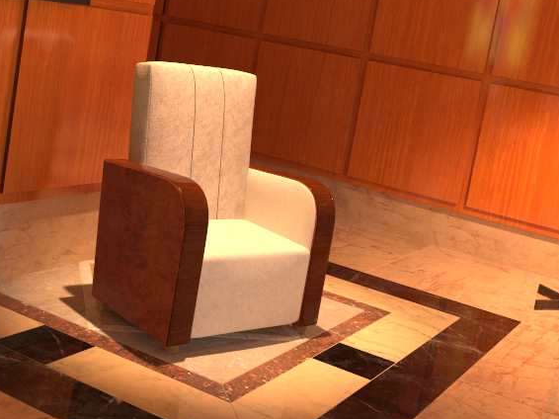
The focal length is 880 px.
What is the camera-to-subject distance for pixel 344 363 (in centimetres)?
330

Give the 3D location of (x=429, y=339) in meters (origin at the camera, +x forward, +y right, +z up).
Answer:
(3.72, 0.63, -0.54)

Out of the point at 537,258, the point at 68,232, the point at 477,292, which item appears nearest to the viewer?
the point at 68,232

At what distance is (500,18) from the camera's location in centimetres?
506

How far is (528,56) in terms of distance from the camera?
4984 millimetres

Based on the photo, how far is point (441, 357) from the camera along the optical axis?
11.6ft

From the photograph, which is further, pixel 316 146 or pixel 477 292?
pixel 316 146

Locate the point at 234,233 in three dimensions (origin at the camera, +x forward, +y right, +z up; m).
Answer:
(3.31, -0.17, -0.09)

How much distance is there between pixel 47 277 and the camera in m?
3.67

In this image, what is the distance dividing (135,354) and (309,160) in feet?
9.49

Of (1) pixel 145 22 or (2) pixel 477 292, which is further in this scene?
(2) pixel 477 292

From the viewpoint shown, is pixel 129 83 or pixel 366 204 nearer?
pixel 129 83

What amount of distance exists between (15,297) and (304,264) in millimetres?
1106

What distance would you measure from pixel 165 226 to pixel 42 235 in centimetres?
87

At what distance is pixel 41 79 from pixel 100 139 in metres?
0.47

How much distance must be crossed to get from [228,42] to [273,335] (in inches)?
118

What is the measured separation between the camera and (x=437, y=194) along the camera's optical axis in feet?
17.5

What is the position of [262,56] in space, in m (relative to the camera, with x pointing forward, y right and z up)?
(5.84, -0.12, 1.03)

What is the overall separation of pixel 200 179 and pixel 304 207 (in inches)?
16.8

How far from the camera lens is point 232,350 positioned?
324 centimetres

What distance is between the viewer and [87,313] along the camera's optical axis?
3.35 metres

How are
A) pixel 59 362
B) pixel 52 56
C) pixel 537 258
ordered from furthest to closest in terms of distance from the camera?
pixel 537 258, pixel 52 56, pixel 59 362

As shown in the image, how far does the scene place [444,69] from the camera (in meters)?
5.26
